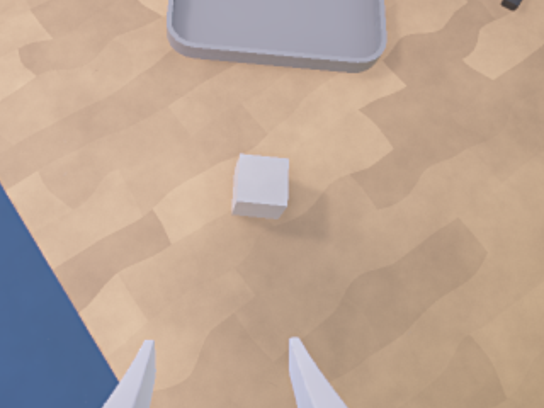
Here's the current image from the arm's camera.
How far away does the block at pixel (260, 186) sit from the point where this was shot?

Its depth is about 0.448 metres.

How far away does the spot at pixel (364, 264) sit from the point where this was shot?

Its depth is about 0.491 metres.

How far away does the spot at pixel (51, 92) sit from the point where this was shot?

Its depth is about 0.483 metres.

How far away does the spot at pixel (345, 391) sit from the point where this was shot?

Its depth is about 0.457 metres.

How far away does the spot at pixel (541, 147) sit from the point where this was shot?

Its depth is about 0.560 metres.

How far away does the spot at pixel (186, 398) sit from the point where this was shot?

Its depth is about 0.431 metres.

